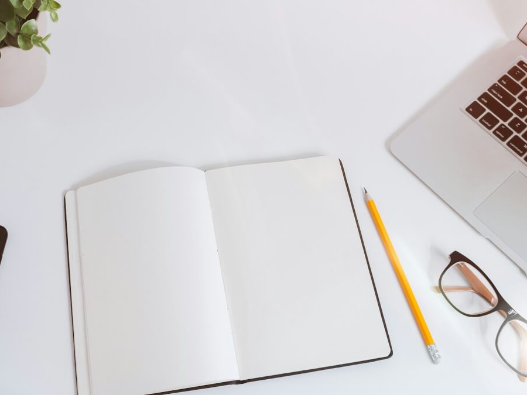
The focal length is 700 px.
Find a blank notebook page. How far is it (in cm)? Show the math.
Location: (294, 268)
Opposite edges: (264, 165), (323, 366)
Size in the image = sqrt((323 - 264)**2 + (366 - 165)**2) = 209 px
Physical size ~ 19.4 cm
Distance from the camera = focal length * physical size / size in the image = 700 * 19.4 / 209 = 65.0 cm
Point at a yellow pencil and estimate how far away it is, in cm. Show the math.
Location: (403, 280)
Opposite edges: (365, 188), (438, 363)
Size in the image = sqrt((438 - 365)**2 + (363 - 188)**2) = 190 px
Physical size ~ 17.9 cm
Distance from the camera = focal length * physical size / size in the image = 700 * 17.9 / 190 = 65.9 cm
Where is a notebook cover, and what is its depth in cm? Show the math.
Location: (79, 306)
Opposite edges: (71, 301), (383, 318)
Size in the image = sqrt((383 - 71)**2 + (318 - 301)**2) = 312 px
Physical size ~ 28.4 cm
Distance from the camera = focal length * physical size / size in the image = 700 * 28.4 / 312 = 63.7 cm
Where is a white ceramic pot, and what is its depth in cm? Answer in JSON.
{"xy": [6, 74], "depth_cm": 65.2}
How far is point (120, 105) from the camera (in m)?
0.724
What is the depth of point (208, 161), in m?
0.706
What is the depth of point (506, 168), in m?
0.698
